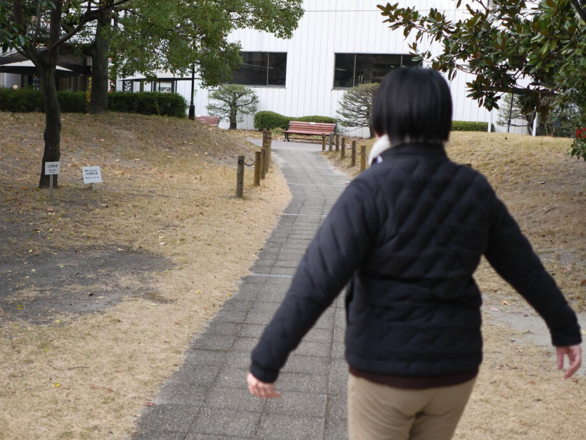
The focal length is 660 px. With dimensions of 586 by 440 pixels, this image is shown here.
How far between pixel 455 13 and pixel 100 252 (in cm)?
2636

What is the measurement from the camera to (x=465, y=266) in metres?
1.92

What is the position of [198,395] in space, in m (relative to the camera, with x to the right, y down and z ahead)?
(-0.60, 1.12, 4.21)

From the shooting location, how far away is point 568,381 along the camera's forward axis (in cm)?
476

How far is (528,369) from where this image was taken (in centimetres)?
493

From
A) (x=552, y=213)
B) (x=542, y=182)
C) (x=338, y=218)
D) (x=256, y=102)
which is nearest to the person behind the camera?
(x=338, y=218)

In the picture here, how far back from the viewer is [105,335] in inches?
206

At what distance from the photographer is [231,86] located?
3390 cm

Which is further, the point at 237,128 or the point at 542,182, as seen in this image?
the point at 237,128

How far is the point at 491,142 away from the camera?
61.7 ft

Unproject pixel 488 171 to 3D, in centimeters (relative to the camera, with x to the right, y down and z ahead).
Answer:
(450, -113, 1526)

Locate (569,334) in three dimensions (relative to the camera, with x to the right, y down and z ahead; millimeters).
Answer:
(903, 374, 2167)

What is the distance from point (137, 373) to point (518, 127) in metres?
29.5

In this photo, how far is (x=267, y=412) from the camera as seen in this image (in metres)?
4.01

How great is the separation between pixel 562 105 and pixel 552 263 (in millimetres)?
1869

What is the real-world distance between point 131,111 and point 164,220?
44.1 feet

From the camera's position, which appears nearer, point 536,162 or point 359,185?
point 359,185

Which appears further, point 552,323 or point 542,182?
point 542,182

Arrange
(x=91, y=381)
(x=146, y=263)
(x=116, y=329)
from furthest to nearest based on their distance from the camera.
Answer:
(x=146, y=263) > (x=116, y=329) > (x=91, y=381)

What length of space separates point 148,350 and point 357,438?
10.6ft

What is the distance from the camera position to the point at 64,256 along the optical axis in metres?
7.87

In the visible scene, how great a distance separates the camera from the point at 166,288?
6766mm

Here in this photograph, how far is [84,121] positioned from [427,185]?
18.9 meters
